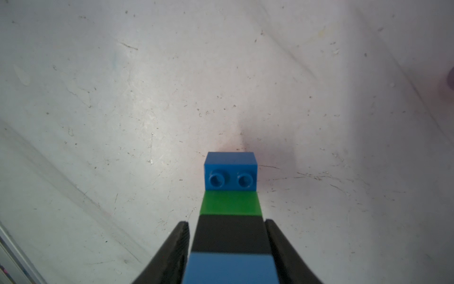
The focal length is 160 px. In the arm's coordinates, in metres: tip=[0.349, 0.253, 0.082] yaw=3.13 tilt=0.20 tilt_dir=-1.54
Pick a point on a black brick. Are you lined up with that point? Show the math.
Black brick: pixel (230, 233)
Going straight down, the gripper lands at: (226, 175)
Gap right in the picture ~ 0.003 m
Gap up in the picture ~ 0.018 m, after correcting for the viewing angle (in raw pixels, the point is below the landing spot)
Picture right, in the arm's axes = (cos(yaw), sin(yaw)) = (cos(3.13), sin(3.13)) = (-1.000, 0.012)
Picture up, in the arm's axes = (-sin(yaw), cos(yaw)) = (-0.012, -1.000)
Move = gap right * picture right + gap up * picture up = 0.003 * (-1.000, 0.012) + 0.018 * (-0.012, -1.000) = (-0.003, -0.018) m
Target = tip + move = (0.349, 0.253) + (-0.003, -0.018) = (0.346, 0.235) m
Distance to move = sqrt((-0.003)**2 + (-0.018)**2) = 0.018 m
Lined up (within 0.02 m)? 0.018 < 0.02, so yes
